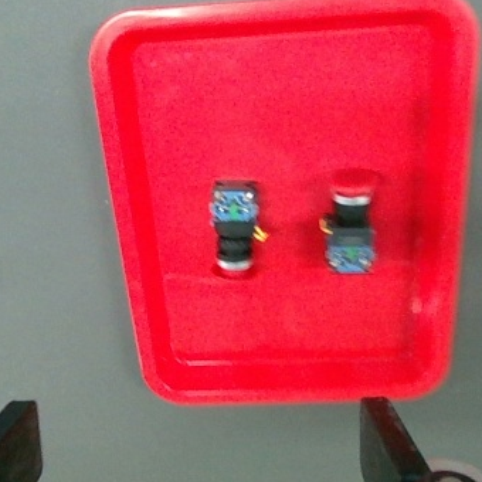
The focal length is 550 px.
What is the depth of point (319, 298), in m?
0.48
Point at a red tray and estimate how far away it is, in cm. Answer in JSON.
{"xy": [278, 94], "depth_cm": 41.4}
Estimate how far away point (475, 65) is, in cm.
37.3
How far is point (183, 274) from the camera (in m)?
0.48
